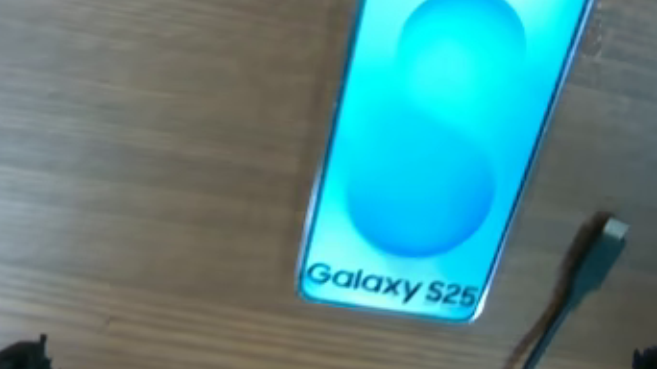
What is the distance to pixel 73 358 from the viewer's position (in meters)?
0.24

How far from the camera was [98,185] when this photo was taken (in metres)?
0.21

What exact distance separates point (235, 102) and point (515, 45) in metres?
0.09

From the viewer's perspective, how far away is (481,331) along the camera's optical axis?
0.24 metres

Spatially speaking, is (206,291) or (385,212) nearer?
(385,212)

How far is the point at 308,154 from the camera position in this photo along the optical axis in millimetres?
210

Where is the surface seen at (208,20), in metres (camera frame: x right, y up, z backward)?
(-0.036, 0.050, -0.190)

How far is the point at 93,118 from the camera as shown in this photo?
202mm

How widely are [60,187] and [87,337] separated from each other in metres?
0.06

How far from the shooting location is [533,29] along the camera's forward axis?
18.6cm

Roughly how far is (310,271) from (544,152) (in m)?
0.09

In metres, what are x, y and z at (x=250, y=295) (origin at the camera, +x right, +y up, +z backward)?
(-0.028, -0.040, -0.233)

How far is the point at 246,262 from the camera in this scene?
8.94 inches

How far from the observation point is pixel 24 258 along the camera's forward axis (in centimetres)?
22.3

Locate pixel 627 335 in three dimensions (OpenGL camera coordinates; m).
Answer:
(0.122, -0.061, -0.249)

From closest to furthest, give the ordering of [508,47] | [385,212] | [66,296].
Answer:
[508,47], [385,212], [66,296]

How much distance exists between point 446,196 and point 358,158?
1.30 inches

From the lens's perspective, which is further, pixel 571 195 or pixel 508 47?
pixel 571 195

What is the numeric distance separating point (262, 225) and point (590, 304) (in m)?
0.13

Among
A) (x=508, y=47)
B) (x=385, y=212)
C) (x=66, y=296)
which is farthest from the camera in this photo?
(x=66, y=296)

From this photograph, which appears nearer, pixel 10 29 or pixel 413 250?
pixel 10 29

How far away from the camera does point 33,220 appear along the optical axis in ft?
0.71

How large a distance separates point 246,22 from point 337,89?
0.115ft
